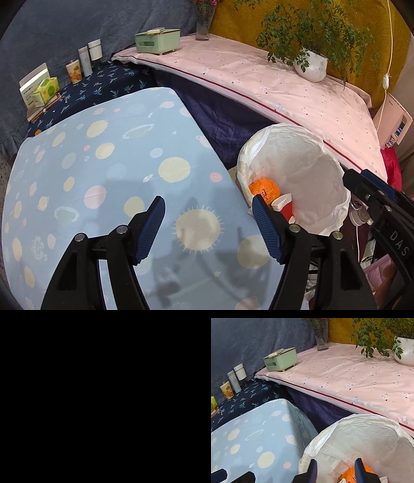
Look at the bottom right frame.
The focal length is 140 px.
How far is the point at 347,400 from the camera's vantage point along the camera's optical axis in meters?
0.382

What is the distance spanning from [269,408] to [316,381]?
0.709 ft

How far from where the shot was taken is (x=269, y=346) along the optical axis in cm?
110.1

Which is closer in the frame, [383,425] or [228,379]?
[383,425]

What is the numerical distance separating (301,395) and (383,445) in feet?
2.186

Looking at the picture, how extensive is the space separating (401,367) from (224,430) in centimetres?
82.7

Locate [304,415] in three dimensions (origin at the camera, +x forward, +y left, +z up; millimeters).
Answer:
(668, 39, -71)

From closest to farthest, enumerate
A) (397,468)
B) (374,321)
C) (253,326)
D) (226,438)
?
(397,468) < (226,438) < (374,321) < (253,326)

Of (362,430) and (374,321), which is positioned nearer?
(362,430)

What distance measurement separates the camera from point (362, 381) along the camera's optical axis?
0.461 metres

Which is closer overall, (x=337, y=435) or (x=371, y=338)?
(x=337, y=435)

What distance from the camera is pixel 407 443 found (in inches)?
9.08

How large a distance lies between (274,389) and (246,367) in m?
0.408

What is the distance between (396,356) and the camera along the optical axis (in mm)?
539

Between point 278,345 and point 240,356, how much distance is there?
1.119ft

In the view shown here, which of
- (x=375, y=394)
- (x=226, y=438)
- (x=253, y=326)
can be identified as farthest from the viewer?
(x=253, y=326)

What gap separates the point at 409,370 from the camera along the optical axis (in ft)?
1.578

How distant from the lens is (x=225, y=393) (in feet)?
3.126

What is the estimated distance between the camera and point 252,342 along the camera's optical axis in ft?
3.310

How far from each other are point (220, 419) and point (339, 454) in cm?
74.5

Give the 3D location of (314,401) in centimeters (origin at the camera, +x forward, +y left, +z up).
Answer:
(83.4, -1.2, -0.8)

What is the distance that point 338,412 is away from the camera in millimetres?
698

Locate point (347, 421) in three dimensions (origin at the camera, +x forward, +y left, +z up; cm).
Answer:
(32.2, -8.5, -5.0)
